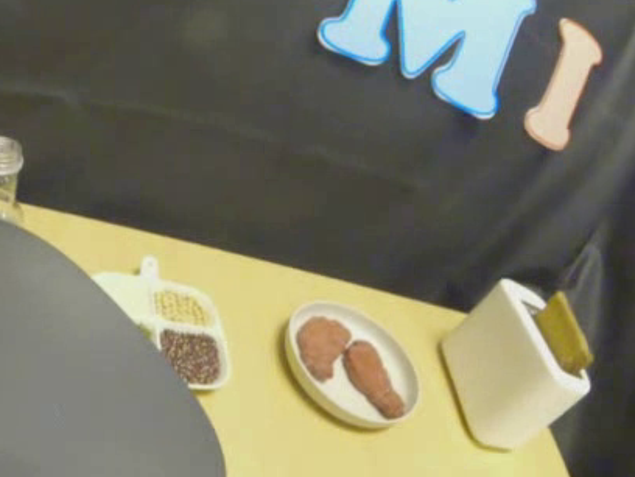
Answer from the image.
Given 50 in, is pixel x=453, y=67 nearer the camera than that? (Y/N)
Y

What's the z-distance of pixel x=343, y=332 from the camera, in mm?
about 698 mm

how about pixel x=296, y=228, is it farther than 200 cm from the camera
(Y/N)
N

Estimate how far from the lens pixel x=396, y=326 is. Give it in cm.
about 83.9 cm

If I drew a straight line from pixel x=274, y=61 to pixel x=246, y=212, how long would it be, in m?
about 0.270 m

